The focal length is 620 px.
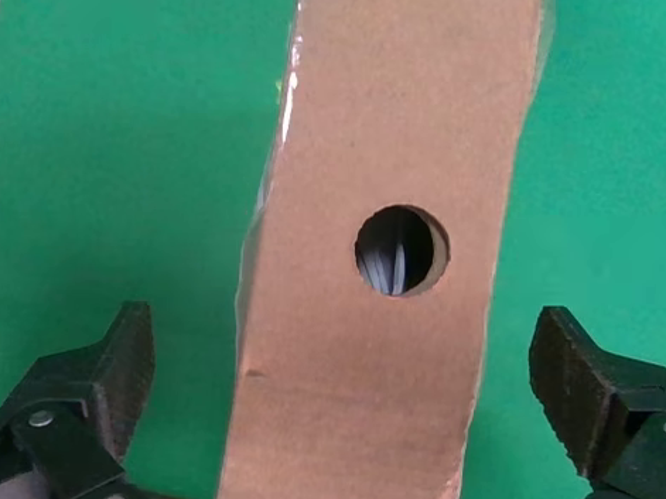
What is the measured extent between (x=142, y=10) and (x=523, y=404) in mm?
326

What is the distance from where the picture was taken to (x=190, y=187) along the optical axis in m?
0.366

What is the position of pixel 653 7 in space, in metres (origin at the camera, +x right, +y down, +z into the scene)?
(0.189, -0.142, 0.380)

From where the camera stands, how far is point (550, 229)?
371 millimetres

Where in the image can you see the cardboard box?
[382,297]

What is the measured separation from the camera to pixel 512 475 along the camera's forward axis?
14.10 inches

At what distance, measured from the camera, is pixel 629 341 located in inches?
14.33

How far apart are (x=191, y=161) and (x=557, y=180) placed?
21.7 centimetres

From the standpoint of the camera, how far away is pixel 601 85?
0.377m

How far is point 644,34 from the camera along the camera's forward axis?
37.9 cm

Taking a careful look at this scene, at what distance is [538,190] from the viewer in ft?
1.223

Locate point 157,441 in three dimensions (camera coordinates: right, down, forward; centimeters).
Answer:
(-10.4, 11.4, 35.5)

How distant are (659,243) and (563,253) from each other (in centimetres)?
5.7

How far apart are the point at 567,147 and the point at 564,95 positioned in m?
0.031

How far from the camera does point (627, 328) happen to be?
1.198ft
